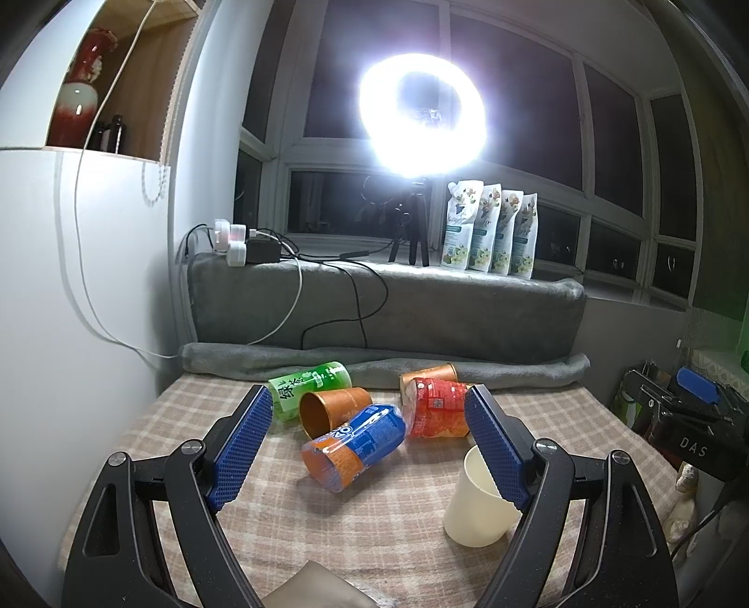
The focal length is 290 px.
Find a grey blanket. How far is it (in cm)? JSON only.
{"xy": [235, 362], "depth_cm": 45.8}
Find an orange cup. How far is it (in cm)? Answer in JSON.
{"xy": [328, 408], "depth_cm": 32.8}
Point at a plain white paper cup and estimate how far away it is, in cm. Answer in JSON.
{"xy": [477, 518], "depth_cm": 18.5}
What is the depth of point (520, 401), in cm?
45.5
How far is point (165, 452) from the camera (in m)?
0.27
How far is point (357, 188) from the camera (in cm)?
118.6
